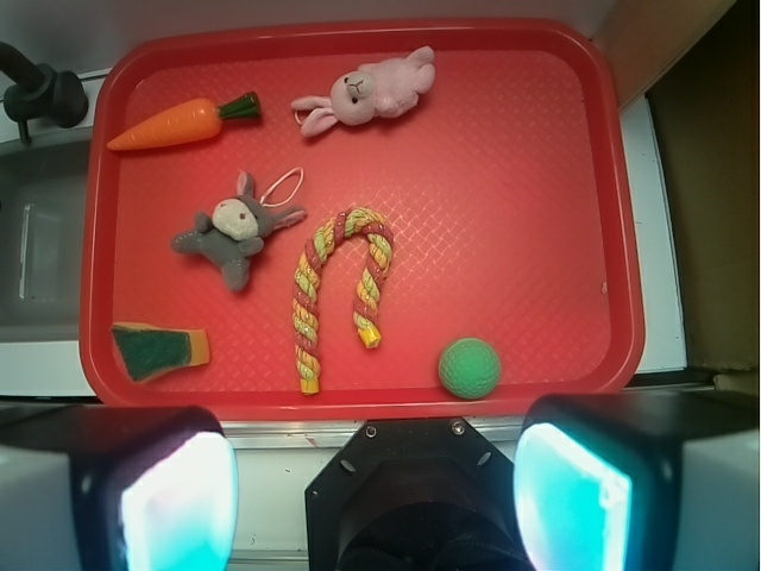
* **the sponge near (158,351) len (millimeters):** 61
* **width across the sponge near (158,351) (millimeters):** 31
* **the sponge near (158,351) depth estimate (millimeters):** 263
